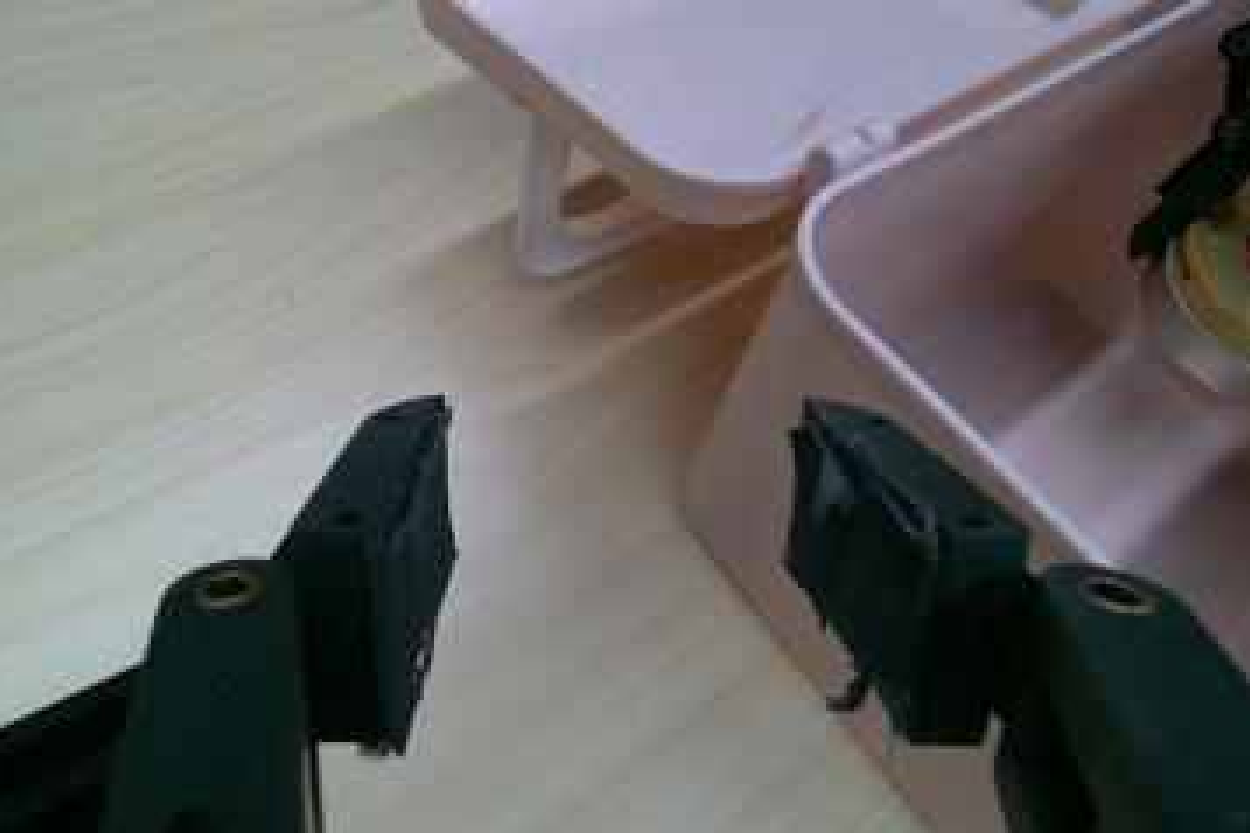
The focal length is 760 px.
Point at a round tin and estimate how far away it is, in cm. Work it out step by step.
Pixel: (1223, 288)
Opposite edges: (1221, 208), (1221, 390)
Span in the image = 390 − 208 = 182 px
True span ≈ 6.0 cm
Depth = focal length × true span / span in the image = 760 × 6.0 / 182 = 25.1 cm
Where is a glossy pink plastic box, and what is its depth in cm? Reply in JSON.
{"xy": [954, 316], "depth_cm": 31.2}
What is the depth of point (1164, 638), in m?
0.062
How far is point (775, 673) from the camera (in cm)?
23.5
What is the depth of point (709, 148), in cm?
20.9
